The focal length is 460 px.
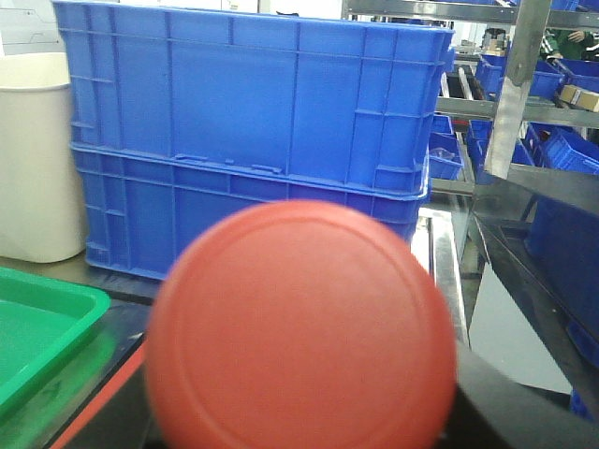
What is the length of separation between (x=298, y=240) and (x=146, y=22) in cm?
47.3

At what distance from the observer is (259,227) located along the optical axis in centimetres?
7.9

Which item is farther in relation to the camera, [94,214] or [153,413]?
[94,214]

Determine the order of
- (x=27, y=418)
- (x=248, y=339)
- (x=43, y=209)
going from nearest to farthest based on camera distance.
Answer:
(x=248, y=339) → (x=27, y=418) → (x=43, y=209)

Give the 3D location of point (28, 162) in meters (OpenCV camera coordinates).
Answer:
(-0.316, -0.056, 0.549)

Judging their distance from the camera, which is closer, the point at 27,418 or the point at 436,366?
the point at 436,366

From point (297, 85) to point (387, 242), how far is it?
1.327ft

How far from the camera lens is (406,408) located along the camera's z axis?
0.215 ft

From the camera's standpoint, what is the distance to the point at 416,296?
0.074 metres

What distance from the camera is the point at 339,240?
0.078 m

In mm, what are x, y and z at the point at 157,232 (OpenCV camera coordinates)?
(-172, 28, 568)

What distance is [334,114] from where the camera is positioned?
46.3cm

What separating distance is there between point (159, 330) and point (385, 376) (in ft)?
0.112

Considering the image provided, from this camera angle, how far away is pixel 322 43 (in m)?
0.440

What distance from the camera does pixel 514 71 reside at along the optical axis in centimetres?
65.9

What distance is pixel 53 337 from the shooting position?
481mm

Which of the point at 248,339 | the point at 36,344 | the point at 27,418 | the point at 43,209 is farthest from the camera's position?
the point at 43,209

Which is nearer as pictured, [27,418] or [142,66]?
[27,418]

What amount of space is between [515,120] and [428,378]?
70.1 cm

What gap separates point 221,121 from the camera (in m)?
0.497

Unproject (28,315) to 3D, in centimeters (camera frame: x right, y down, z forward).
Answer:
(-29.4, 11.6, 51.0)

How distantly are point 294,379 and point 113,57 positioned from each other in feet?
1.686

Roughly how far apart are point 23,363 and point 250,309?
472 millimetres
